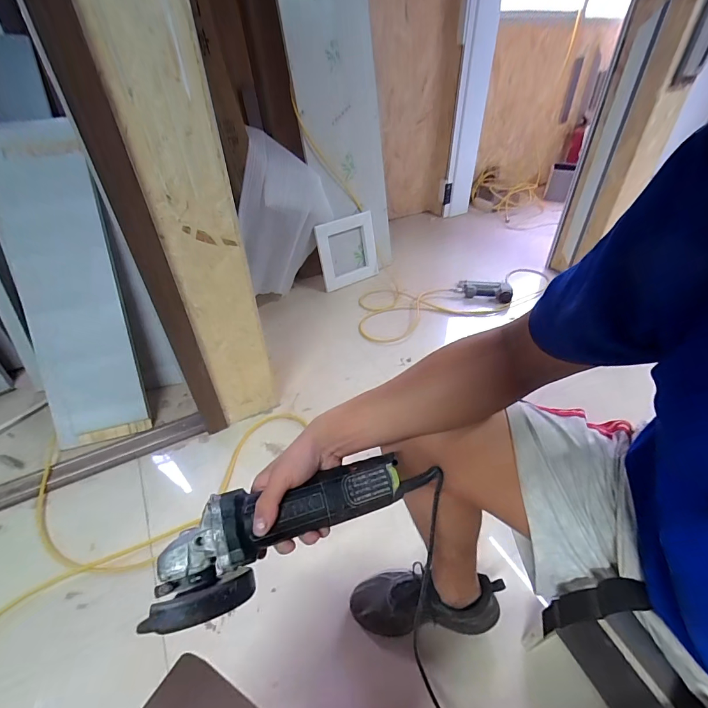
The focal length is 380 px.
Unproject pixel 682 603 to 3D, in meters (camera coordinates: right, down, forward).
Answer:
(0.256, 0.194, 0.296)

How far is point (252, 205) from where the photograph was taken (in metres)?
1.471

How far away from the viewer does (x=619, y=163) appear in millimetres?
1533

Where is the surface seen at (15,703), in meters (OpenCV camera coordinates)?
(-0.605, 0.625, 0.680)

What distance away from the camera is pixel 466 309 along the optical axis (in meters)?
1.677

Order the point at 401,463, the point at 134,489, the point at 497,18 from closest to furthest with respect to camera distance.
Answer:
the point at 401,463 → the point at 134,489 → the point at 497,18

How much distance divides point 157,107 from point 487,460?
790 millimetres

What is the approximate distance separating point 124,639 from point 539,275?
80.51 inches

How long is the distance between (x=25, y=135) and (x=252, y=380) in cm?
91.3

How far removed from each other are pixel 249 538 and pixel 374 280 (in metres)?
1.587

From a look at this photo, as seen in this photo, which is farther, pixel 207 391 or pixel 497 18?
pixel 497 18

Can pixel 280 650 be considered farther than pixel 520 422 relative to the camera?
Yes

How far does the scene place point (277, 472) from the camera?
15.60 inches

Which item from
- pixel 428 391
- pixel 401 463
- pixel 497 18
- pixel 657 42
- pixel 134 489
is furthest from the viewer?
pixel 497 18

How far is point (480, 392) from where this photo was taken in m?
0.435

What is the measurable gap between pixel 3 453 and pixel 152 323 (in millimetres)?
557

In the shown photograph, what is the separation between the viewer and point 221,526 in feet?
1.208

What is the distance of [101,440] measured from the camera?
111.3 cm

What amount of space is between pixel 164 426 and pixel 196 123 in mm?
849

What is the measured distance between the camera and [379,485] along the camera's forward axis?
0.421 m

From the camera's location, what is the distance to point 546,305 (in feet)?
1.139

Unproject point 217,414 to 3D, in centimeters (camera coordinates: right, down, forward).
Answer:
(-41.1, 18.1, 114.3)
